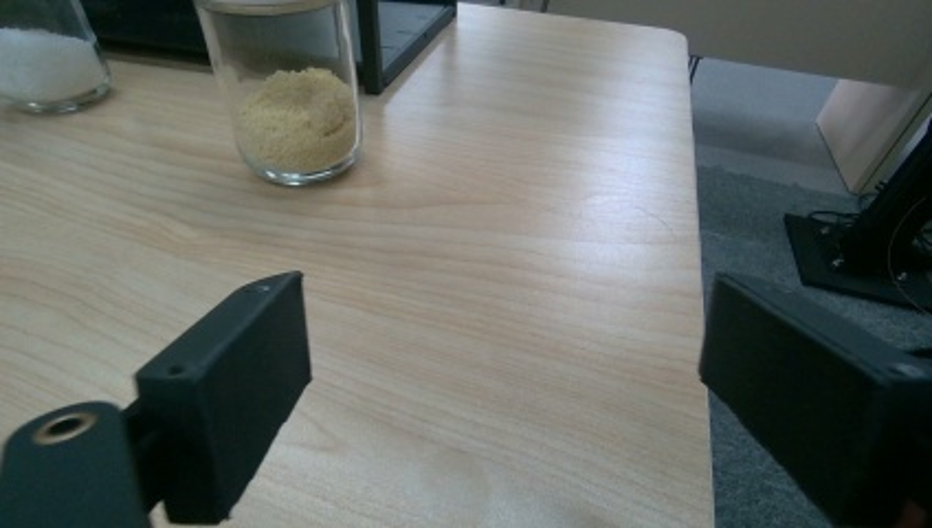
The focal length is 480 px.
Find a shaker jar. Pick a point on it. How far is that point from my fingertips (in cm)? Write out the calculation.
Where the fingertips would meet: at (502, 291), depth ~ 11.2 cm
Shaker jar: at (280, 40), depth ~ 18.5 cm
Ahead = object depth - fingertip depth = 18.5 - 11.2 = 7.3 cm
Right of the fingertips ~ -8.1 cm
Down from the fingertips ~ -9.3 cm
Total distance = sqrt(ahead**2 + right**2 + down**2) = sqrt(7.3**2 + (-8.1)**2 + (-9.3)**2) = 14.3 cm
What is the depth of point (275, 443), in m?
0.134
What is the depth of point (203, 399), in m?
0.062
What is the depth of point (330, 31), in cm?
19.4
